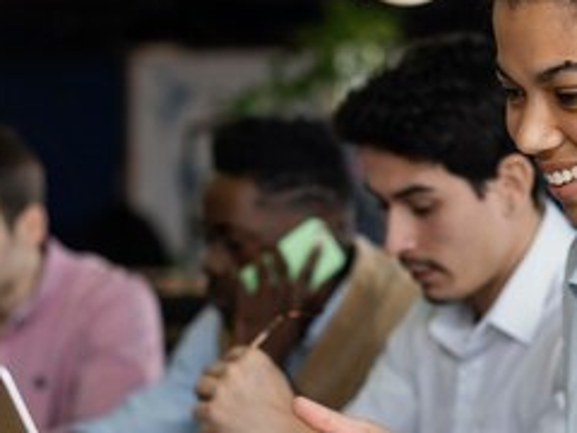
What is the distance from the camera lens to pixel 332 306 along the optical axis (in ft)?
11.1

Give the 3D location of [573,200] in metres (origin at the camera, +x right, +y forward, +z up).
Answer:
(0.27, 1.82, 0.01)

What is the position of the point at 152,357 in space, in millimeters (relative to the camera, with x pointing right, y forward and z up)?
(-279, 4078, -290)

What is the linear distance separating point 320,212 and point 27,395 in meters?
0.90

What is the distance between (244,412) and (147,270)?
8961 millimetres

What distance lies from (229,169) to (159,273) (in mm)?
7564

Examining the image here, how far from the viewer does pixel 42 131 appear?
1495cm

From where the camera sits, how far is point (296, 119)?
3.73m

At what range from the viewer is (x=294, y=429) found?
2.57 metres

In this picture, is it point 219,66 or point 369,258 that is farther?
point 219,66

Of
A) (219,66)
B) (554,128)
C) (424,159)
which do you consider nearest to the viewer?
(554,128)

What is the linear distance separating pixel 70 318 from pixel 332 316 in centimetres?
93

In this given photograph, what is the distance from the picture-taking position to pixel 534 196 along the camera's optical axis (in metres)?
2.89

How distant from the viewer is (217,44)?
42.9ft

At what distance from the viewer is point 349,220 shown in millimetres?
3726

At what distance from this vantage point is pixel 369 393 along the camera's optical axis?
3.05 m

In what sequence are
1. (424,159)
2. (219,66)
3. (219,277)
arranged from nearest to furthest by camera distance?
(424,159) → (219,277) → (219,66)

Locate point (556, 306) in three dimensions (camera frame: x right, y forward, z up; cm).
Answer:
(38, 277, -13)

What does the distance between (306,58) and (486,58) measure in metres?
10.4

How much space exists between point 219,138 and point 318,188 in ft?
0.65

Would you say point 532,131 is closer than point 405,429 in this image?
Yes

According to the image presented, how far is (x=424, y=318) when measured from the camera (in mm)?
2980

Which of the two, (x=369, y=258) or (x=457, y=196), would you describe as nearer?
(x=457, y=196)
